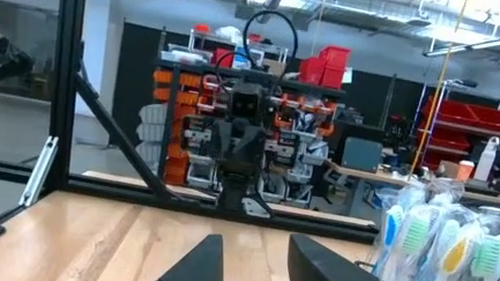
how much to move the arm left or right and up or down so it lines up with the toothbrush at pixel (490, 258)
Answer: 6.5 in right, 2.8 in down
